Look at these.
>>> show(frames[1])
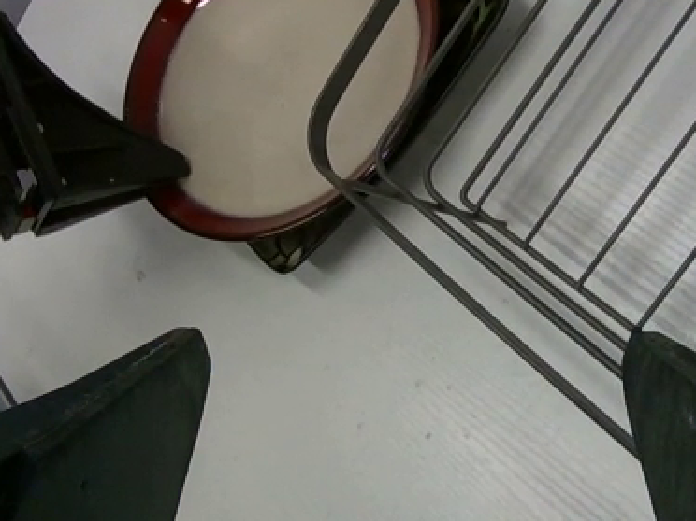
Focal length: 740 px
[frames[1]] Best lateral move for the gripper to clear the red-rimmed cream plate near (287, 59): right.
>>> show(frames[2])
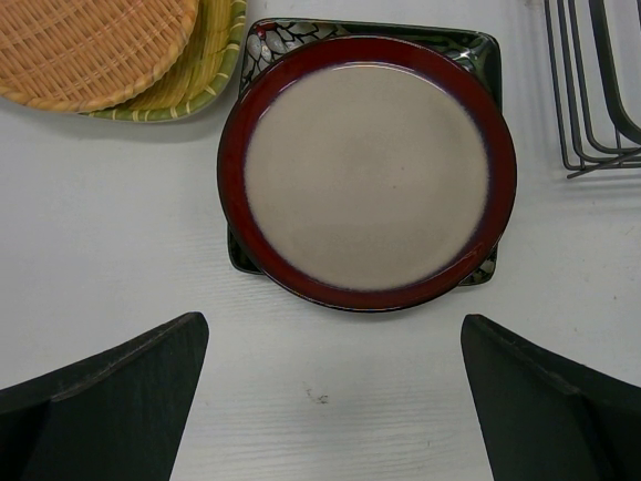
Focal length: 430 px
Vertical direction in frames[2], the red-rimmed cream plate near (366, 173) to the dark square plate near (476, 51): up.
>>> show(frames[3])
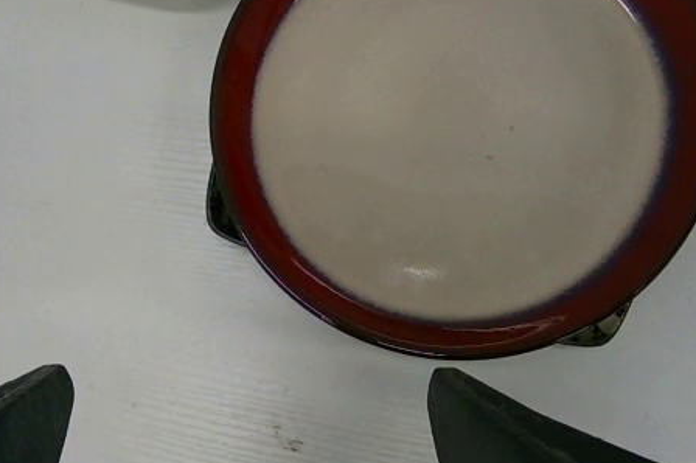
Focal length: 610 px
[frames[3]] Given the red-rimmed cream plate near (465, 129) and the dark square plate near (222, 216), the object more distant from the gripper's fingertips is the red-rimmed cream plate.
